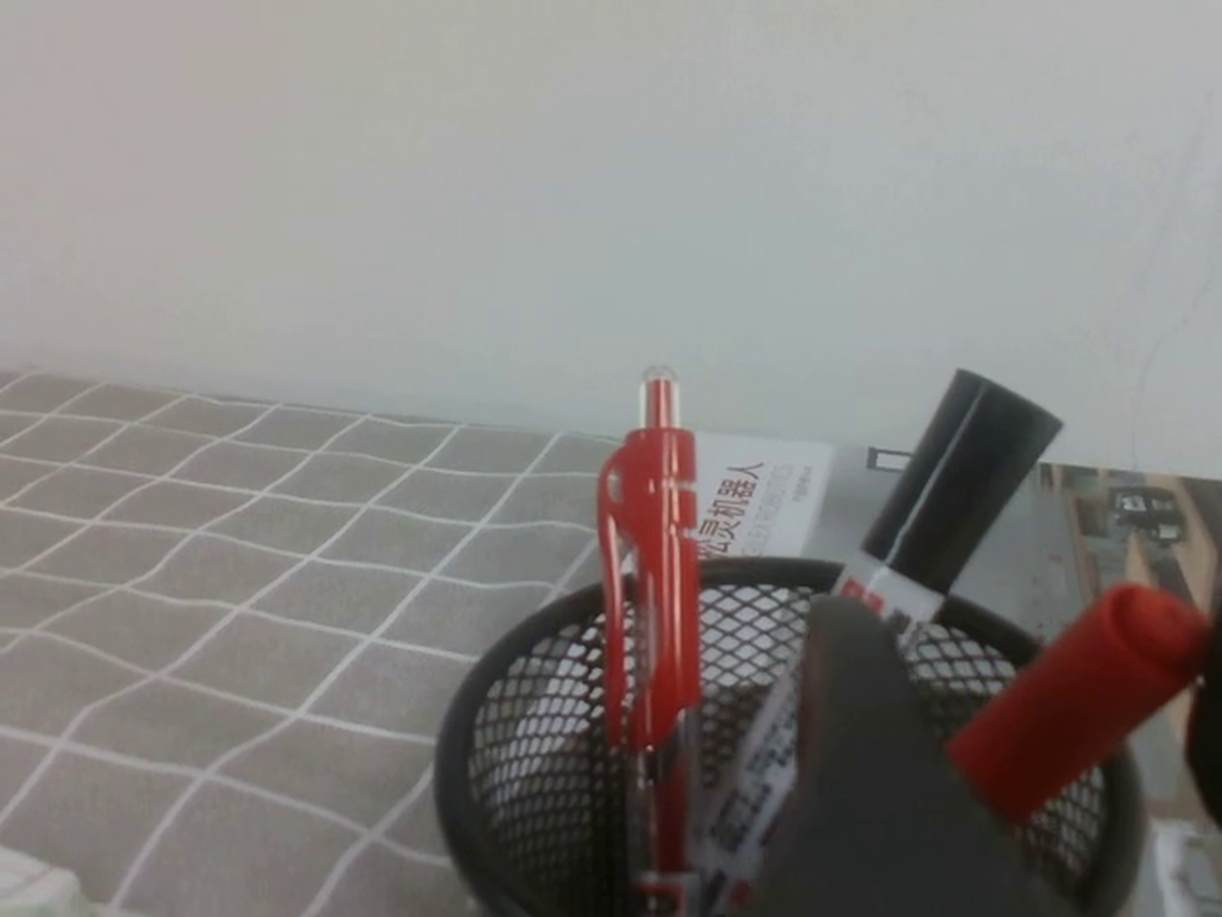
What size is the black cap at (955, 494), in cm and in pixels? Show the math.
Physical span: about 3.0 cm
Opposite edges: (910, 577), (1013, 391)
Apparent span = sqrt((1013 - 910)^2 + (577 - 391)^2) = 213 px
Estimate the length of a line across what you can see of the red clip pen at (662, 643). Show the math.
Physical span: about 1.5 cm
Opposite edges: (606, 645), (697, 642)
Apparent span = sqrt((697 - 606)^2 + (645 - 642)^2) = 91 px
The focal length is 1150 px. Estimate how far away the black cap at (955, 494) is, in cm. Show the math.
Distance from the camera = focal length * physical span / apparent span = 1150 * 3.0 / 213 = 16.2 cm
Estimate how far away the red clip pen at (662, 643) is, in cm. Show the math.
Distance from the camera = focal length * physical span / apparent span = 1150 * 1.5 / 91 = 19.0 cm
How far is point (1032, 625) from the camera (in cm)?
31.3
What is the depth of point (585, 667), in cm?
19.1
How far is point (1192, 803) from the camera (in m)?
0.24
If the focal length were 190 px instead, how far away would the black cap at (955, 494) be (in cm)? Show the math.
Distance from the camera = focal length * physical span / apparent span = 190 * 3.0 / 213 = 2.7 cm
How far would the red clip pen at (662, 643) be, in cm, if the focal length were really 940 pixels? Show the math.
Distance from the camera = focal length * physical span / apparent span = 940 * 1.5 / 91 = 15.5 cm
